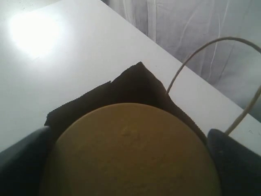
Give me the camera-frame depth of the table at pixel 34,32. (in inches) 34.2 in.
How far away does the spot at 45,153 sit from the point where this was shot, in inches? 4.2 in.
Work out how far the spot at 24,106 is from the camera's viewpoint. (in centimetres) 61.6 cm.
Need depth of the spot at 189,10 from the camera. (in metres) 0.664 m.
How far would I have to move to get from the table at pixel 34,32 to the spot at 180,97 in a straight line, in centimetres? 67.8 cm.
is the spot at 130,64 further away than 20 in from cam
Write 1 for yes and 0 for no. 1
